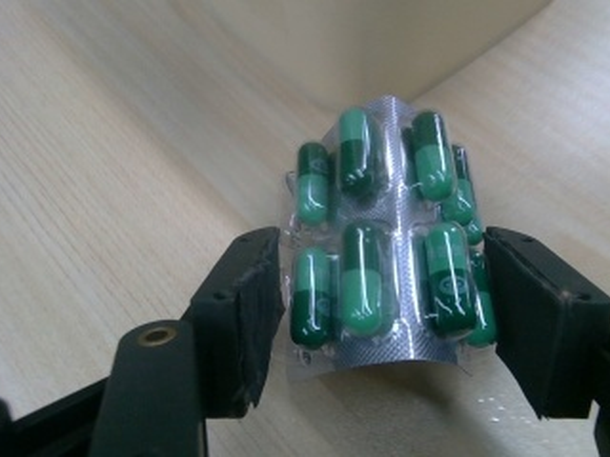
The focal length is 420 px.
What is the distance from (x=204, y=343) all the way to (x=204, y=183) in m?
0.078

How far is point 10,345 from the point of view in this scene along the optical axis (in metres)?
0.120

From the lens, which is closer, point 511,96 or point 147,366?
point 147,366

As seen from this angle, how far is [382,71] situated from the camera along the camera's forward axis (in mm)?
127

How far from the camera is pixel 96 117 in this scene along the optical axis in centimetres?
15.5

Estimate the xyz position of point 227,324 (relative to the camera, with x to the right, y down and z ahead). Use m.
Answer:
(-0.012, 0.016, 0.069)

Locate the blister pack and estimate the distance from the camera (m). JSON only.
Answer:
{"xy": [382, 237], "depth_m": 0.082}

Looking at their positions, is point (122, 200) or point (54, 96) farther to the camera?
point (54, 96)

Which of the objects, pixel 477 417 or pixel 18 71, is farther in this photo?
pixel 18 71

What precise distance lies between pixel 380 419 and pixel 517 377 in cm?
4.0

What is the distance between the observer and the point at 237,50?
0.164 metres

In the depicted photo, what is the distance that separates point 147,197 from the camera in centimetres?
13.8

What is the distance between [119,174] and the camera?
0.468 ft

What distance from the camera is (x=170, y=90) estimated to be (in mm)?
158

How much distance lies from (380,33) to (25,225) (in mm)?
122

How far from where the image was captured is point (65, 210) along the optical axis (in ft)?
0.453

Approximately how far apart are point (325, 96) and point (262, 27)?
3.1 centimetres

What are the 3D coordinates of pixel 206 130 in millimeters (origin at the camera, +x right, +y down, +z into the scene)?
(-34, -34, 148)
